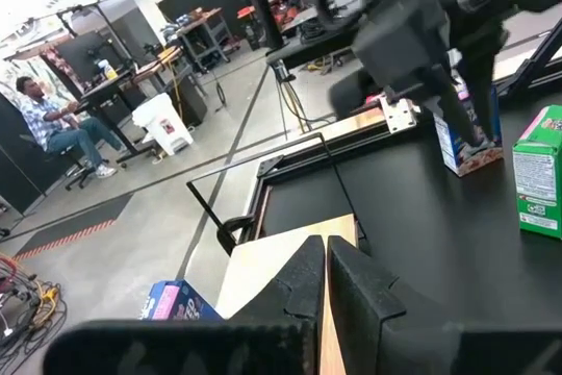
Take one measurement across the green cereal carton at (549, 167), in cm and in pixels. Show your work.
Actual span ≈ 13.8 cm
Edges: (548, 234), (551, 105)
Span in the image = √((551 - 548)² + (234 - 105)²) = 129 px
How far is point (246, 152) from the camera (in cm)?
308.8
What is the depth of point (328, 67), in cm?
376.0
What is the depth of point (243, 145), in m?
3.262
